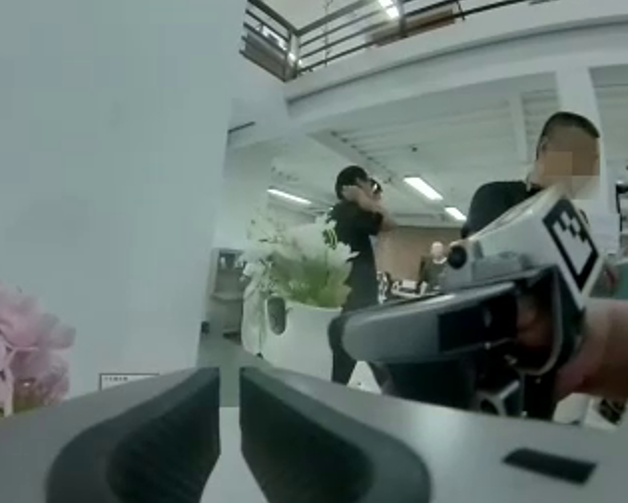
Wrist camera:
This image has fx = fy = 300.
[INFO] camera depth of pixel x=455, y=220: 5.47m
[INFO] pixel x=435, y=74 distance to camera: 2.12m
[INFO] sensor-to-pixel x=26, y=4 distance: 0.24m
